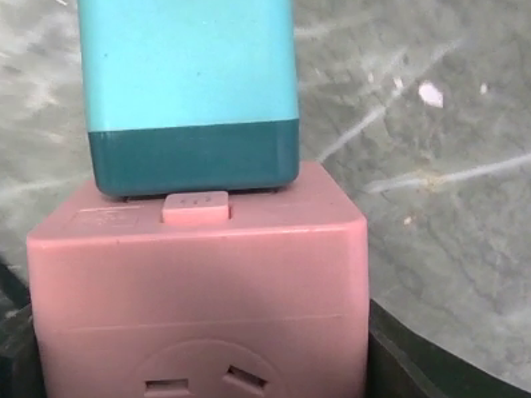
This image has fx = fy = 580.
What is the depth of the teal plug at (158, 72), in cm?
10.9
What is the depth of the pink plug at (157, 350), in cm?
10.2
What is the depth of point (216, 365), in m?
0.099
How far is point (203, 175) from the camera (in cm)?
11.2
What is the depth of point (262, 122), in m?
0.109
